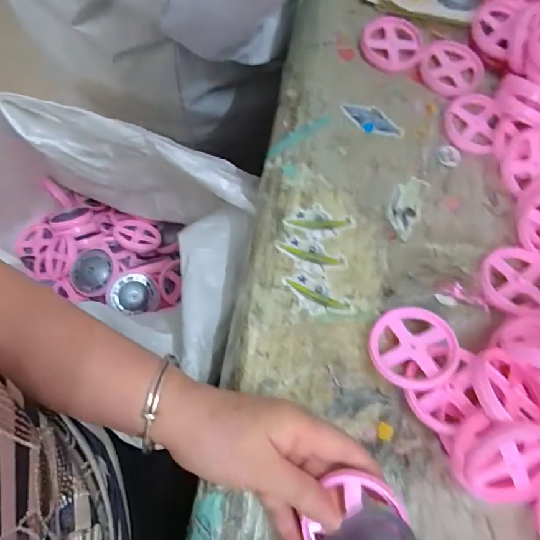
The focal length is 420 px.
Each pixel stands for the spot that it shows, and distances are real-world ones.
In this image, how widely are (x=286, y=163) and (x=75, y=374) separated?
0.830 ft

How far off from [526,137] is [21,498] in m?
0.459

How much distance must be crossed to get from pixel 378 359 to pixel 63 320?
222 millimetres

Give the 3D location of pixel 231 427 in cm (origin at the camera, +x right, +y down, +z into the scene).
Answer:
(-2.3, 9.5, 25.4)

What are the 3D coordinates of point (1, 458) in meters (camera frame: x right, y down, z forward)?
(-0.120, 0.084, 0.189)

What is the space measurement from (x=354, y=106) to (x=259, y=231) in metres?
0.170

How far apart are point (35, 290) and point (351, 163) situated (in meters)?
0.286

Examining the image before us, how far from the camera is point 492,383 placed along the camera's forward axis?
0.295 m

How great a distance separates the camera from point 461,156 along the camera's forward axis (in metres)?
0.416

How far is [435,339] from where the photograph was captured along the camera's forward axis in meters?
0.327

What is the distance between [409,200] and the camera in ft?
1.282

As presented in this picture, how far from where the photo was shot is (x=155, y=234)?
0.622m

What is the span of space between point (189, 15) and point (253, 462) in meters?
0.407

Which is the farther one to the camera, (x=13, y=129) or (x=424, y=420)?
(x=13, y=129)

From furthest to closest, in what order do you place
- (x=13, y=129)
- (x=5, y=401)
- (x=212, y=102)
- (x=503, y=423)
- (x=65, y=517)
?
(x=212, y=102) > (x=13, y=129) > (x=503, y=423) > (x=65, y=517) > (x=5, y=401)

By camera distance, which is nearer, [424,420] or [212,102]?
[424,420]

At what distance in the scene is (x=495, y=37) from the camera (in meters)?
0.449

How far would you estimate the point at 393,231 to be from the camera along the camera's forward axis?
0.377 m

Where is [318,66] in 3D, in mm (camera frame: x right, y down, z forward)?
(51, -213, 444)

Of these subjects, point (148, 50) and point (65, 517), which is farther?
point (148, 50)

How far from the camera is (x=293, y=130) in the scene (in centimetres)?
41.0

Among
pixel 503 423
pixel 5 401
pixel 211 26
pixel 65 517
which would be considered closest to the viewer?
pixel 5 401

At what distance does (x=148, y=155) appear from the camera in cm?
46.0
